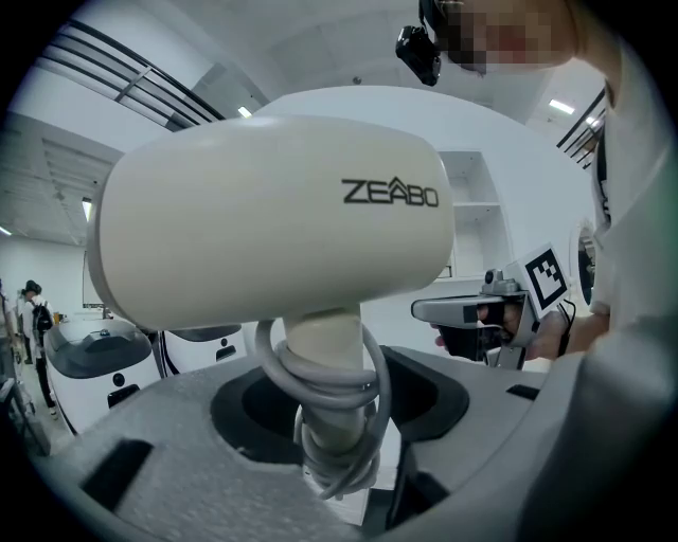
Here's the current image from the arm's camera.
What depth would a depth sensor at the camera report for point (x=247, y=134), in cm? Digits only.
4.5
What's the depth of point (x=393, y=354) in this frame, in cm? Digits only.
9.0
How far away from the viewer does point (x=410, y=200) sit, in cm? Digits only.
6.1
